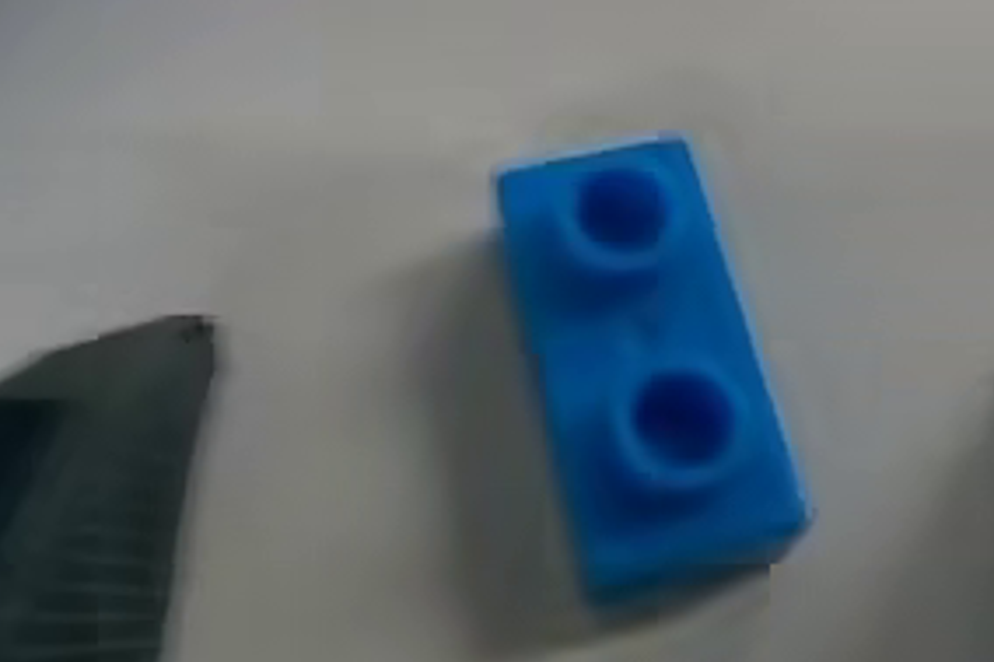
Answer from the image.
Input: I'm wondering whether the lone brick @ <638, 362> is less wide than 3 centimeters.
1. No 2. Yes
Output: 2
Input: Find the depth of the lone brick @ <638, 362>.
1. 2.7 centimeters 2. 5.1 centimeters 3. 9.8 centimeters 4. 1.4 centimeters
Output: 3
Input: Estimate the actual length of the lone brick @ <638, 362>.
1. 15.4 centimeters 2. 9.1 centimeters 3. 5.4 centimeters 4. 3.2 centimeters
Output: 4
